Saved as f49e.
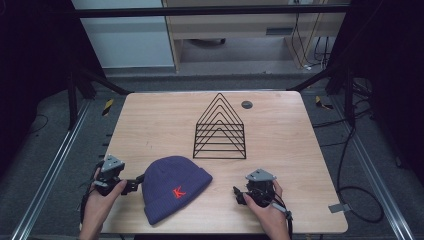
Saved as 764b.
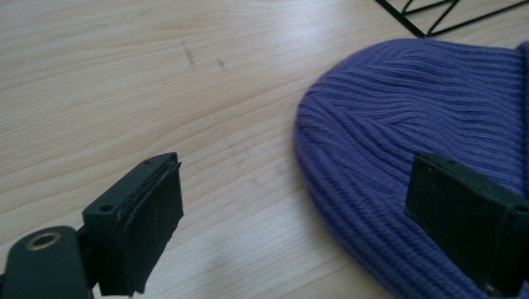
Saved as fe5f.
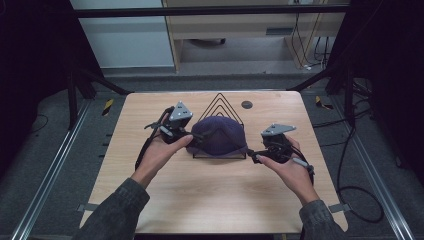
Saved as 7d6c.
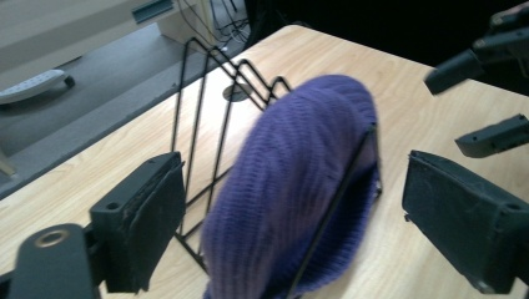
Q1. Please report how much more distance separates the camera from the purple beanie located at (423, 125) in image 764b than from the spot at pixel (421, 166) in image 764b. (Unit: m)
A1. 0.080 meters

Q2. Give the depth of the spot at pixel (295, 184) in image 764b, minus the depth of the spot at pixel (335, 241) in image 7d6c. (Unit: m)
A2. -0.088 meters

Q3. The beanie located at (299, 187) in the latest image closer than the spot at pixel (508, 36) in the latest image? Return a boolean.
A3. true

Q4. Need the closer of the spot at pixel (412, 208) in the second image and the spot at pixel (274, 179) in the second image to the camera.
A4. the spot at pixel (412, 208) in the second image

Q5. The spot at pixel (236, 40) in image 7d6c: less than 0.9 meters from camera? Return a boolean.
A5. false

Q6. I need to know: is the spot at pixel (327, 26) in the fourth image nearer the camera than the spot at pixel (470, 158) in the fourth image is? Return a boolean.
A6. false

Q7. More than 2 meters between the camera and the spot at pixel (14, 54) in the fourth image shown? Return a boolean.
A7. false

